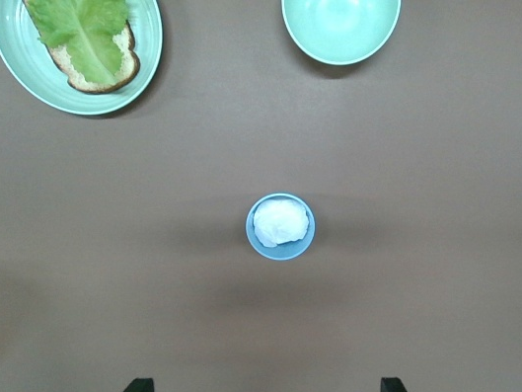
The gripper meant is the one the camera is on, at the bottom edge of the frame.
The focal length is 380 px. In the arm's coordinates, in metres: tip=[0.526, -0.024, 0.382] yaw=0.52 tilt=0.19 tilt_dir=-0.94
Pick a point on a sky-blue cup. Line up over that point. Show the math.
Sky-blue cup: at (288, 251)
Going straight down, the gripper lands at: (279, 217)
Gap right in the picture ≈ 0.011 m
Gap up in the picture ≈ -0.044 m
Picture right, in the arm's axes = (cos(yaw), sin(yaw)) = (cos(0.52), sin(0.52)) = (0.868, 0.497)
Picture up, in the arm's axes = (-sin(yaw), cos(yaw)) = (-0.497, 0.868)
Move = gap right × picture right + gap up × picture up = 0.011 × (0.868, 0.497) + (-0.044) × (-0.497, 0.868) = (0.031, -0.033) m
Goal = tip + move = (0.526, -0.024) + (0.031, -0.033) = (0.557, -0.057) m
Length of the move = √(0.031² + (-0.033)²) = 0.045 m
Lined up before the move (within 0.02 m)? 0.045 ≥ 0.02, so no
